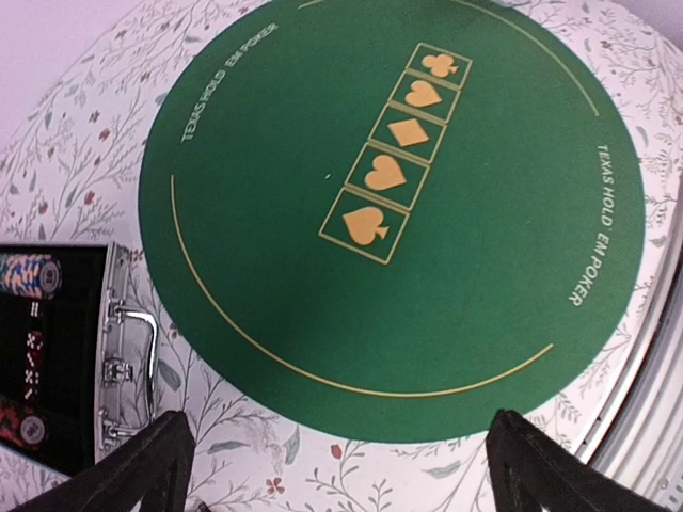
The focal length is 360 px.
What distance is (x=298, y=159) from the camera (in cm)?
28.9

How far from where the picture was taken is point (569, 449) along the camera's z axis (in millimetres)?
213

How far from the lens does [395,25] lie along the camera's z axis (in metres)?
0.33

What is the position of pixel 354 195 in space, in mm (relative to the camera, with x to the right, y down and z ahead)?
(13, -42, 277)

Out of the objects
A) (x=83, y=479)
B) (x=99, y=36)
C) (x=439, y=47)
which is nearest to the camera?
(x=83, y=479)

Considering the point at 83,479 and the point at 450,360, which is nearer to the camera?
the point at 83,479

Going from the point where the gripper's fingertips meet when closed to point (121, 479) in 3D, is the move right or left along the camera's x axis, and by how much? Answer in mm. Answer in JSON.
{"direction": "left", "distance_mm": 48}

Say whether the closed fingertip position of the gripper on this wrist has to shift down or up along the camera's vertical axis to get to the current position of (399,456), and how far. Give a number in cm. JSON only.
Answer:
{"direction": "down", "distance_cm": 9.2}

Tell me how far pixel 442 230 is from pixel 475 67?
0.580 ft

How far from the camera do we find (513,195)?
0.27 meters

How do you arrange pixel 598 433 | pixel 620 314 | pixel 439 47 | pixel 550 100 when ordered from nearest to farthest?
pixel 598 433, pixel 620 314, pixel 550 100, pixel 439 47

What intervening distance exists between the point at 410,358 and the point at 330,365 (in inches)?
2.20

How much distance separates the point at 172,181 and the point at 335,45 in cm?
20.5

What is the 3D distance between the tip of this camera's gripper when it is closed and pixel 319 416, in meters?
0.16

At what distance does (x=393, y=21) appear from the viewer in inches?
12.94

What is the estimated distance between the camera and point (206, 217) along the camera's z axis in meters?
0.28

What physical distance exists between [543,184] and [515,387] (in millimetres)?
166

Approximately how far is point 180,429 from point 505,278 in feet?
0.78

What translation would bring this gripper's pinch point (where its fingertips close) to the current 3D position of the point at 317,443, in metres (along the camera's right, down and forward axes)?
(-0.015, 0.083, 0.138)

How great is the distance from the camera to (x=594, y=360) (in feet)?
0.76

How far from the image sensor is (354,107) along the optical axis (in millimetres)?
300

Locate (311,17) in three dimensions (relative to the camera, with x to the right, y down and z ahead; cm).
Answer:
(-3.0, -25.2, 33.8)

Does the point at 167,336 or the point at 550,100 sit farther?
the point at 550,100

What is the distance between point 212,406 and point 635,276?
0.36 meters

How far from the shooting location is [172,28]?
358 millimetres

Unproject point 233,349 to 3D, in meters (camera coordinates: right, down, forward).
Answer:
(-0.077, 0.072, 0.252)

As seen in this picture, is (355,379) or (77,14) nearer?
(355,379)
